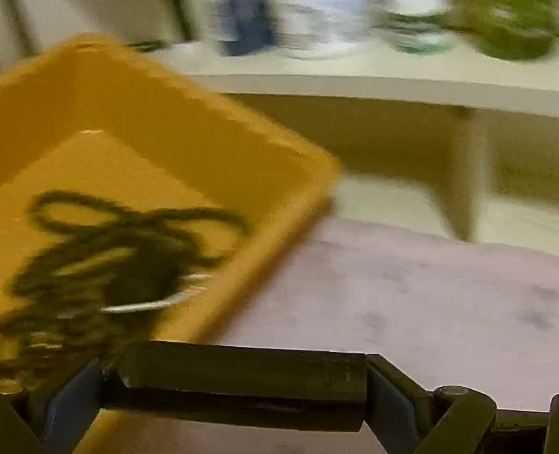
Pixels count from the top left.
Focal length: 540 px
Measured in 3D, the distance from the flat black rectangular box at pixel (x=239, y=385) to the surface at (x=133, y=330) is 14 cm.
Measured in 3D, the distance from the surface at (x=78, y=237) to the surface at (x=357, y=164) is 20 cm.
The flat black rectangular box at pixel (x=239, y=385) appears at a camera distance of 12 cm.
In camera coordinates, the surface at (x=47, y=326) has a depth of 25 cm.
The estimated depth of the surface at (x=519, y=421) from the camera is 8 cm.
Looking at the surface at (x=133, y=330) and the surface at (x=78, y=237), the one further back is the surface at (x=78, y=237).
